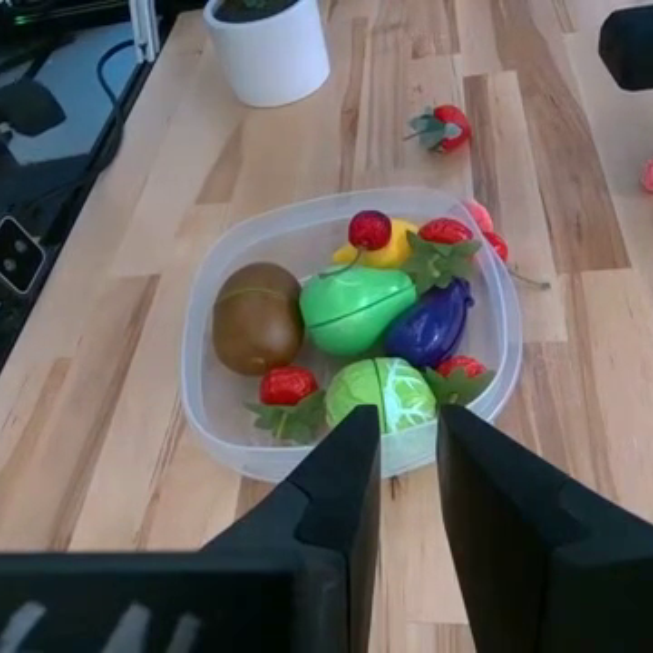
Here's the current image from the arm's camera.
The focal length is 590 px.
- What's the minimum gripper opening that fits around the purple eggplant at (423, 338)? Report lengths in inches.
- Around 1.2 inches.
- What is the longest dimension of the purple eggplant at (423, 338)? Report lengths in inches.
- Around 1.8 inches.
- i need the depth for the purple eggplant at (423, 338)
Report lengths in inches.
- Around 11.1 inches.
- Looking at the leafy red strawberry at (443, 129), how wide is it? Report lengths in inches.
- Around 1.7 inches.
